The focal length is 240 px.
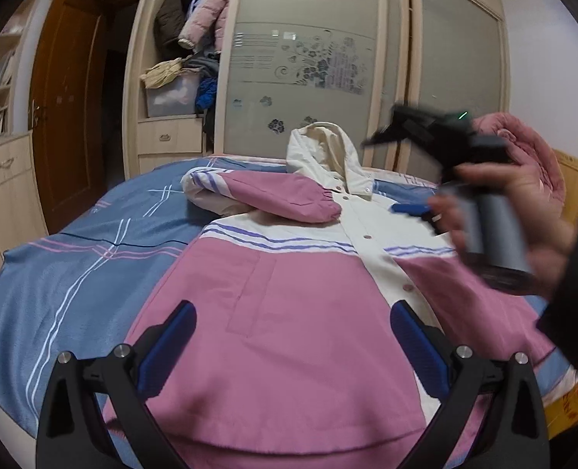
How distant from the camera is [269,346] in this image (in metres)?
0.184

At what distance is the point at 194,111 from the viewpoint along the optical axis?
108.9cm

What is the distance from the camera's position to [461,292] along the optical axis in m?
0.265

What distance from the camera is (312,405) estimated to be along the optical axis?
0.139 m

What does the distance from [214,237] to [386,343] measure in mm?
257

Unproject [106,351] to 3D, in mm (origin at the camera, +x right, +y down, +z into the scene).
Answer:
(-166, 106, 147)

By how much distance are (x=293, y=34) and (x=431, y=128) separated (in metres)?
1.121

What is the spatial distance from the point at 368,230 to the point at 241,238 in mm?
257

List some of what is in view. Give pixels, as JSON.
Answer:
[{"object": "wooden headboard", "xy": [577, 185]}, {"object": "brown door", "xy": [71, 116]}, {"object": "rolled pink quilt", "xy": [523, 151]}, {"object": "blue bed", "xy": [79, 259]}]

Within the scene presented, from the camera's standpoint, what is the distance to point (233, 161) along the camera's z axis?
86.0 centimetres

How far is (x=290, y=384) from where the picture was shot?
0.153 m

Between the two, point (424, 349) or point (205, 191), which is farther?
point (205, 191)

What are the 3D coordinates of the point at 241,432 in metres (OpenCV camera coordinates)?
(-0.030, 0.123, 0.107)

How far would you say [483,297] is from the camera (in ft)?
0.838

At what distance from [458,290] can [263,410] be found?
296 mm

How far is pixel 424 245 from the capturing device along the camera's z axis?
16.02 inches

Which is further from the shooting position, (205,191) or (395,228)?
(395,228)

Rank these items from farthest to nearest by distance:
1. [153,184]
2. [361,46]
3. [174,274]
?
[361,46] > [153,184] > [174,274]
